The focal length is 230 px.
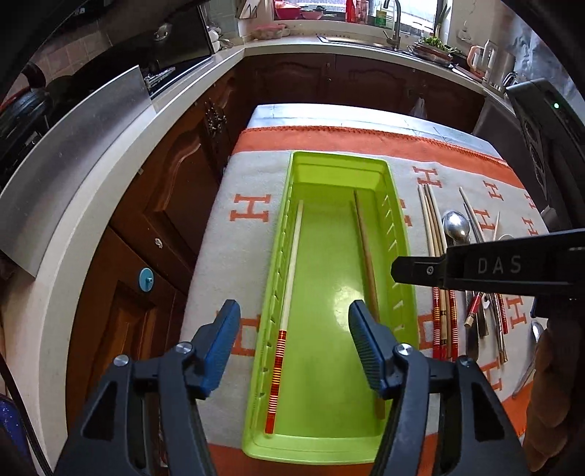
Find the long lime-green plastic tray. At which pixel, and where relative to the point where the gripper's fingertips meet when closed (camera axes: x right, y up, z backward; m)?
(400, 234), offset (0.102, 0.047, -0.060)

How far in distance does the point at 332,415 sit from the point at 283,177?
278mm

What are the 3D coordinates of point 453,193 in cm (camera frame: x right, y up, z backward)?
(25.5, 8.6, -27.8)

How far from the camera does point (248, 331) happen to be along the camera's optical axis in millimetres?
190

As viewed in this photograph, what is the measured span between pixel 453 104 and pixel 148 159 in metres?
1.162

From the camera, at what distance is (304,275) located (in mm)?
216

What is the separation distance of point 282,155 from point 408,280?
26.0 centimetres

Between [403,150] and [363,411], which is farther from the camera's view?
[403,150]

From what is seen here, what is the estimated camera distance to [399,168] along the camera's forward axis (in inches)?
11.92

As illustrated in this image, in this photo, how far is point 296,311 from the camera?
0.198 metres

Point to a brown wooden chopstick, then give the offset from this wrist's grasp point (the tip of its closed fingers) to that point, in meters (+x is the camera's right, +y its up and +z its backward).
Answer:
[368, 264], offset (0.078, 0.019, -0.087)

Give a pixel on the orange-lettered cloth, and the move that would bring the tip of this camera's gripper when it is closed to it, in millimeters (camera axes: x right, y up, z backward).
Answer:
[234, 234], offset (-63, 50, -114)

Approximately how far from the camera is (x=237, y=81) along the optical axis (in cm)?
62.3

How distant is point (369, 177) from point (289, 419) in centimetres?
27.5

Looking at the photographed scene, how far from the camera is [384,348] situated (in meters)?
0.076

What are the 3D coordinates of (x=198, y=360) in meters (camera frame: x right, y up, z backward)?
(-0.034, -0.041, -0.071)

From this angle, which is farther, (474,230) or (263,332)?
(474,230)

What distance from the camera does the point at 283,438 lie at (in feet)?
0.440

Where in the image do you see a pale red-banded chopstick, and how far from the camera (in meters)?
(289, 293), 0.202 meters

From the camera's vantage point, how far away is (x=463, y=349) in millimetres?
165

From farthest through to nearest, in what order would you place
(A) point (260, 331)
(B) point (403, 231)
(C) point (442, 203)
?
(C) point (442, 203) > (B) point (403, 231) > (A) point (260, 331)
